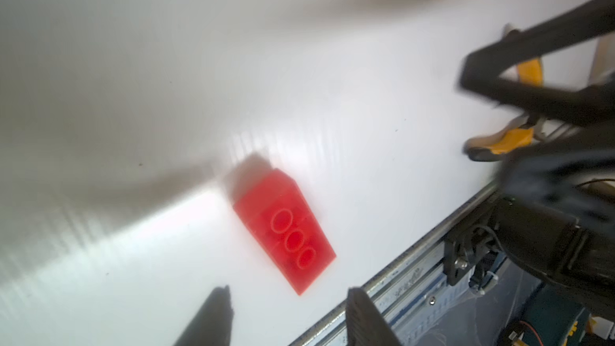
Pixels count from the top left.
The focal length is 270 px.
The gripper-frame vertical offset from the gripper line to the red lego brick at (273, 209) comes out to 5 mm up.
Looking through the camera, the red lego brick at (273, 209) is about 131 mm away.
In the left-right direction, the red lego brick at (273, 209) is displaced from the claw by 8 mm to the left.
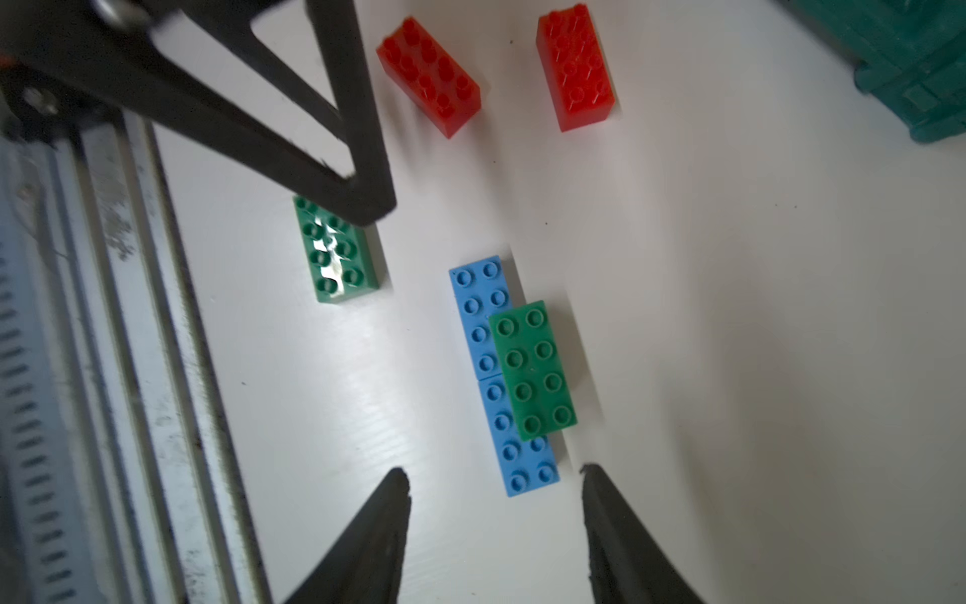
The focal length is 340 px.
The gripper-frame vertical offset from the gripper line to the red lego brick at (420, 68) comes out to 111 mm up.
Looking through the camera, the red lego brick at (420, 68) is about 194 mm away.
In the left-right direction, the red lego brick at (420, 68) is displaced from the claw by 40 mm to the left.
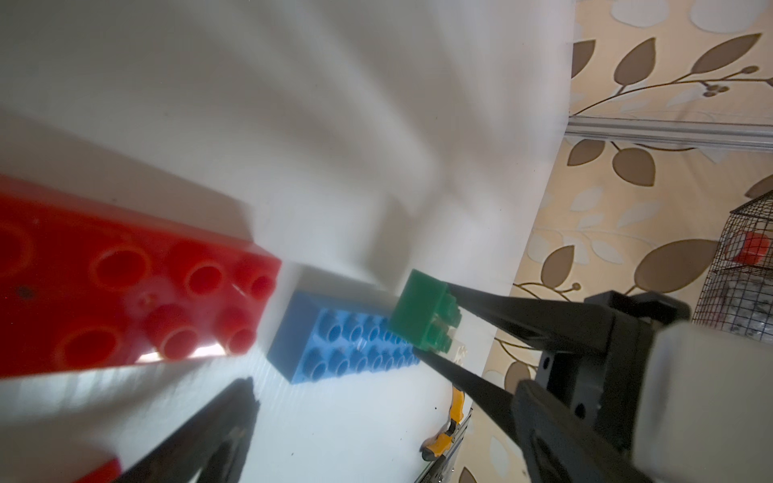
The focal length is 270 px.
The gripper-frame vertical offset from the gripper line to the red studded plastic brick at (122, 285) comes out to 55 mm up.
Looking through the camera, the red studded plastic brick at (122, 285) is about 55 mm away.
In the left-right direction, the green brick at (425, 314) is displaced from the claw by 20 mm to the right.
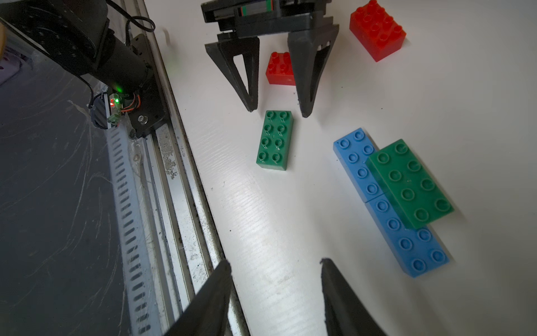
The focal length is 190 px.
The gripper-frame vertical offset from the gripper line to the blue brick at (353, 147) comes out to 16 mm up.
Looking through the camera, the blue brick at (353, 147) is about 195 mm away.
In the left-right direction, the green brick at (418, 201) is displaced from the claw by 122 mm to the right.
